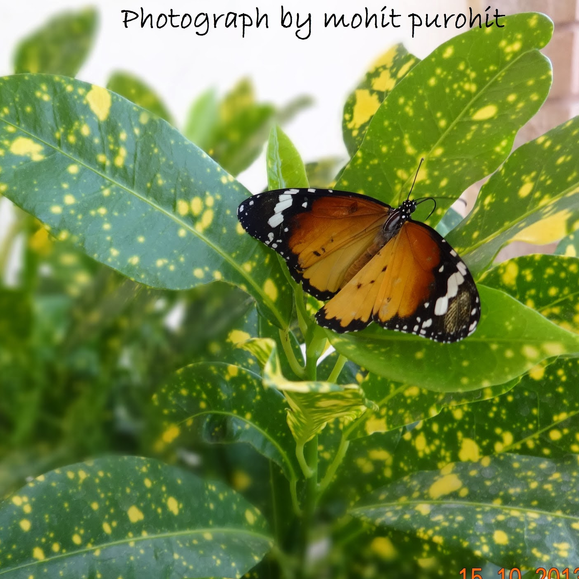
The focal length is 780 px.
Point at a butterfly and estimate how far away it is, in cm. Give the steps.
Location: (367, 261)
Endpoints: (245, 201), (478, 318)
Size in the image = sqrt((478 - 245)**2 + (318 - 201)**2) = 261 px
True size ~ 7.2 cm
Depth = focal length * true size / size in the image = 780 * 7.2 / 261 = 21.5 cm
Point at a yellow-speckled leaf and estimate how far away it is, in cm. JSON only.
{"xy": [117, 184], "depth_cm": 21.4}
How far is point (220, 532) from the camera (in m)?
0.243
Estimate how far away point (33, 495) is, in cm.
20.7
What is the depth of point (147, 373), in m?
0.245
